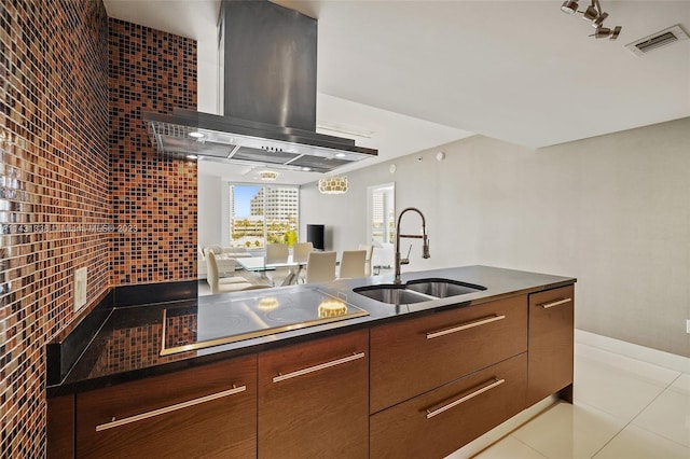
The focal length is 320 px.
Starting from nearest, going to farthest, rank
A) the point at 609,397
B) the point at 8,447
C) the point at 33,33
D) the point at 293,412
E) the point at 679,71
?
the point at 8,447
the point at 33,33
the point at 293,412
the point at 679,71
the point at 609,397

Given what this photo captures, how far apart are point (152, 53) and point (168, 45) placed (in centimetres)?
10

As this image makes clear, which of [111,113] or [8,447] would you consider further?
[111,113]

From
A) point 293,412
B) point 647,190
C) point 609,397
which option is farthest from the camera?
point 647,190

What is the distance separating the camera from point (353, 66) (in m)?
2.00

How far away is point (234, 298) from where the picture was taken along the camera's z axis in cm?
159

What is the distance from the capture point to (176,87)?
1.62 meters

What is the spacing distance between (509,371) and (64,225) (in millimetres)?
2126

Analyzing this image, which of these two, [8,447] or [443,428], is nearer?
[8,447]

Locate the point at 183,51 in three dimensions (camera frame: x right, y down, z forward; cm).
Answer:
(-85, -94, 167)

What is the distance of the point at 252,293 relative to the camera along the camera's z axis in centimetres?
170

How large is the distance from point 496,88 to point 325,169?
4.46 feet

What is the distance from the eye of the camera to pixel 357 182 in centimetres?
712

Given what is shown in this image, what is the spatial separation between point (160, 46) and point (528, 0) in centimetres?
176

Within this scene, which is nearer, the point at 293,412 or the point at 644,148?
the point at 293,412

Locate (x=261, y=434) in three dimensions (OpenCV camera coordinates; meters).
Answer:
(-0.27, 0.67, 1.03)

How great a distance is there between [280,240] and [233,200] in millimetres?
1795

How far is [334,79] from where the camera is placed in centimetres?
220

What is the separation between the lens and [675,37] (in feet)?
5.18

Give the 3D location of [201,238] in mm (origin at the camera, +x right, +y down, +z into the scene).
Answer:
(-3424, 218, 7504)

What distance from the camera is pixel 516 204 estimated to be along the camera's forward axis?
4035 millimetres

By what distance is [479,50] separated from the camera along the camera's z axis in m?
1.76

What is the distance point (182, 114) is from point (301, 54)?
774 millimetres
